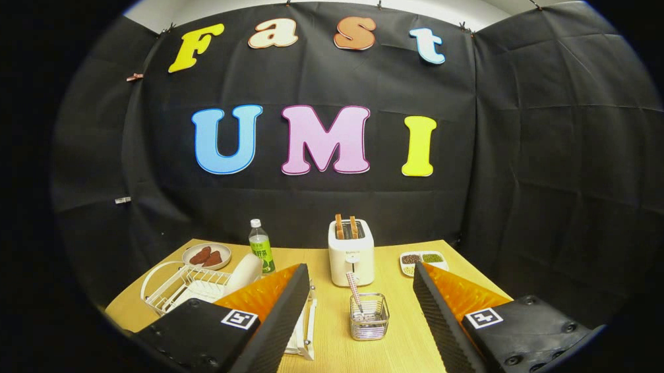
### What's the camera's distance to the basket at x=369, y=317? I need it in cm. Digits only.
40.2

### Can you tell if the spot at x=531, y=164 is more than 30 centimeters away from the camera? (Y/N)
Y

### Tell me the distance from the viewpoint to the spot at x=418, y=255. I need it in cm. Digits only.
66.0

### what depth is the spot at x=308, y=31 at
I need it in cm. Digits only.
72.5

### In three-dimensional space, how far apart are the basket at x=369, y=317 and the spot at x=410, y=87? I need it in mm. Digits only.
975

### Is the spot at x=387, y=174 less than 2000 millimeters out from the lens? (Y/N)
Y

